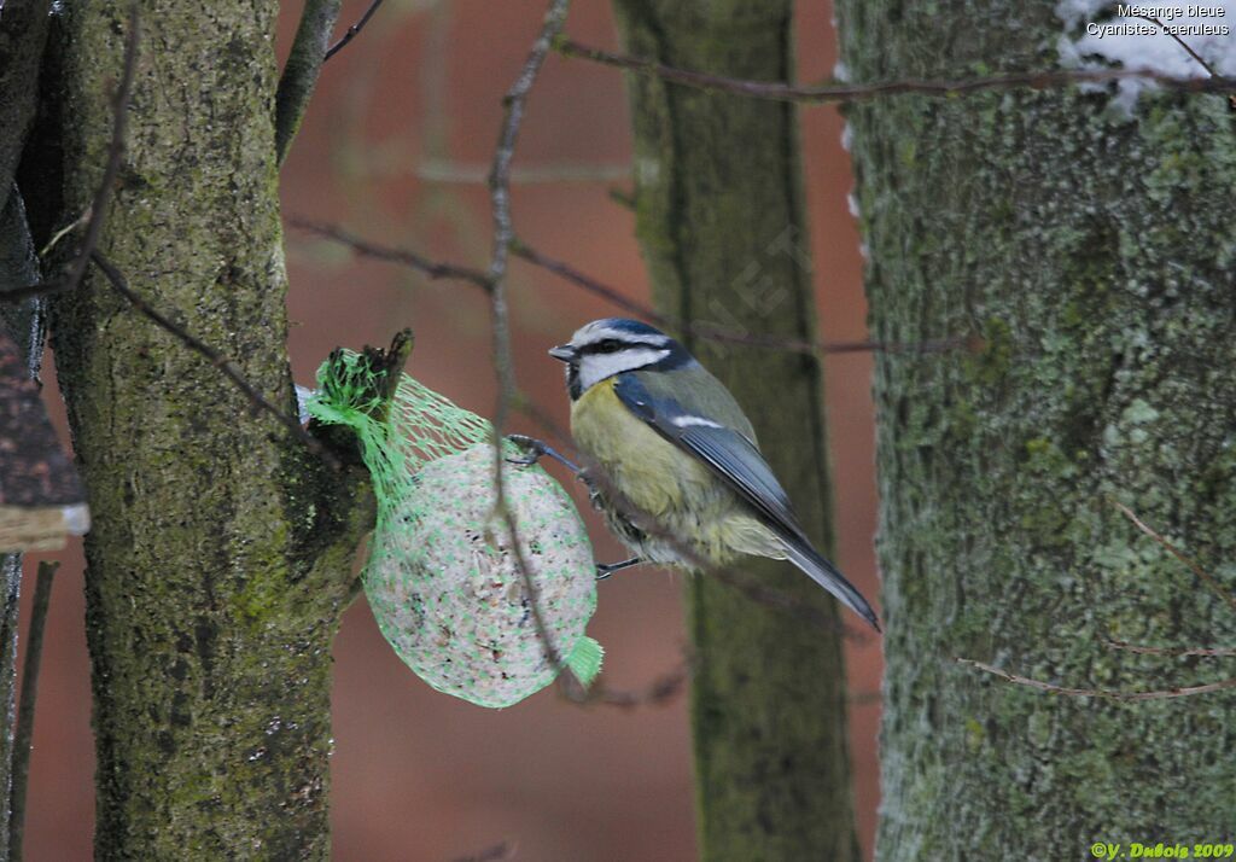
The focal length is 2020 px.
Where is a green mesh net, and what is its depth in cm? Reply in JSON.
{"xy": [461, 545], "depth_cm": 48.2}
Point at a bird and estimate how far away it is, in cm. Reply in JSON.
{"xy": [678, 459], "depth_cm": 57.9}
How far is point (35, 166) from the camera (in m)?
0.454
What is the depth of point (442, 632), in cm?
48.5
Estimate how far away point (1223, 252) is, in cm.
50.1
